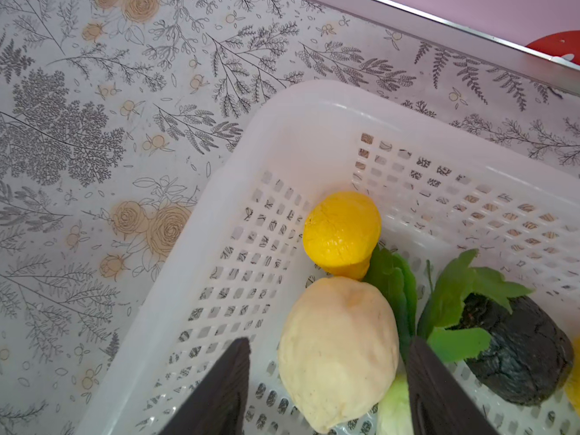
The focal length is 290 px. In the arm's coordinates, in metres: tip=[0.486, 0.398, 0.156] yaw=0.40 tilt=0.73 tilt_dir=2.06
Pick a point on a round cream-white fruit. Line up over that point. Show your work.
Round cream-white fruit: pixel (335, 343)
Where the gripper would land: (334, 323)
Gap right in the image ≈ 0.001 m
Gap up in the image ≈ -0.009 m
Image right, in the arm's axes = (cos(yaw), sin(yaw)) = (cos(0.40), sin(0.40)) = (0.921, 0.389)
Image up, in the arm's axes = (-sin(yaw), cos(yaw)) = (-0.389, 0.921)
Move = gap right · image right + gap up · image up = 0.001 · (0.921, 0.389) + (-0.009) · (-0.389, 0.921) = (0.004, -0.008) m
New position = tip + move = (0.486, 0.398) + (0.004, -0.008) = (0.490, 0.390) m
Distance to move = √(0.004² + (-0.008)²) = 0.009 m
Lined up to begin with (within 0.02 m)? 0.009 < 0.02, so yes
